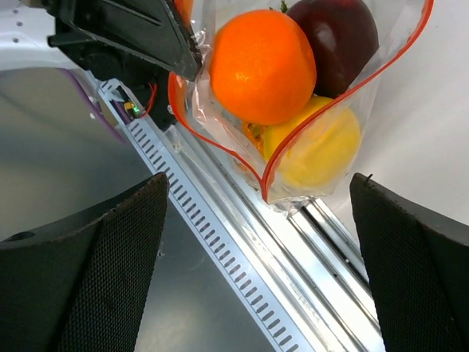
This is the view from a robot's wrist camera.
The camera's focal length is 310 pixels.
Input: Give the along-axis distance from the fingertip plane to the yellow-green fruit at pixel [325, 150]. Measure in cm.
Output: 7.5 centimetres
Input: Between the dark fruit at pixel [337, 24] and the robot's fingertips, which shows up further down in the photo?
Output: the robot's fingertips
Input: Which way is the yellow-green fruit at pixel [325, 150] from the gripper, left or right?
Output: right
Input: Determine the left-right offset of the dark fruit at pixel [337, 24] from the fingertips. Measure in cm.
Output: right 5.9 centimetres
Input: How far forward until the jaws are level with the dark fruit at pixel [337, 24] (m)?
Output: 0.139 metres
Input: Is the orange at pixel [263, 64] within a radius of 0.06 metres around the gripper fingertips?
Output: no
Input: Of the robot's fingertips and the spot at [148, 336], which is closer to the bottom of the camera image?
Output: the spot at [148, 336]
